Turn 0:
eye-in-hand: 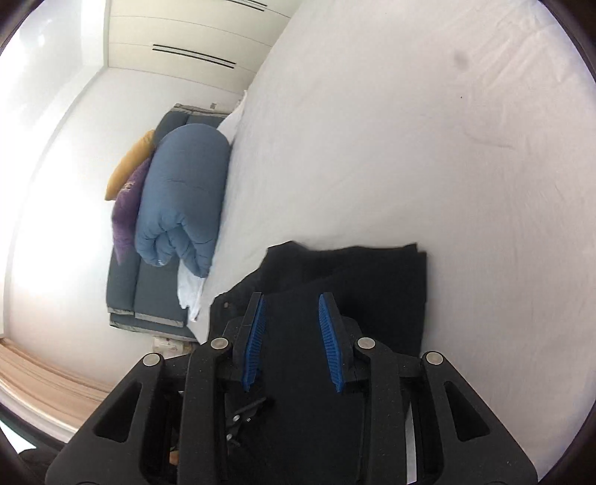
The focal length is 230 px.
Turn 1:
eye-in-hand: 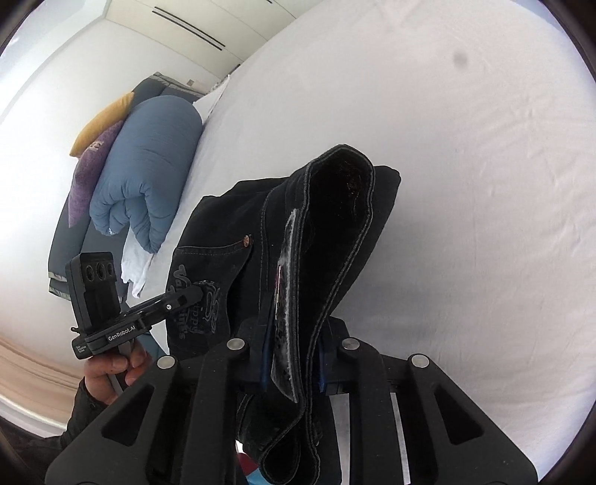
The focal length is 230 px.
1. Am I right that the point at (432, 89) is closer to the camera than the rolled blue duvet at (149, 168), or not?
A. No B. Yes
B
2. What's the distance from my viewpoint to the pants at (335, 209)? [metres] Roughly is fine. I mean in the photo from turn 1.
0.1 m
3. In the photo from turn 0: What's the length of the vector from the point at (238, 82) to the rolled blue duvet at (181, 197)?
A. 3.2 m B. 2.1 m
B
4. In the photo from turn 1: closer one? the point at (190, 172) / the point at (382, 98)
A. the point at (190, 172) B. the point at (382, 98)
B
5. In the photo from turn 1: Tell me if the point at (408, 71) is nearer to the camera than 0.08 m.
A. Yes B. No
B
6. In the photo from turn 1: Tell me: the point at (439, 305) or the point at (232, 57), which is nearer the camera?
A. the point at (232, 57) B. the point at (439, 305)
B
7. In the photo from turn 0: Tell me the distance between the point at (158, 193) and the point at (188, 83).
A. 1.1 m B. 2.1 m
B
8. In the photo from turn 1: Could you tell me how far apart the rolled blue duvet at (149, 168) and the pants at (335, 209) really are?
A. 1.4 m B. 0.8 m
B
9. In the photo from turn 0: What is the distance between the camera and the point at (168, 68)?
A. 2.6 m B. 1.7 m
B
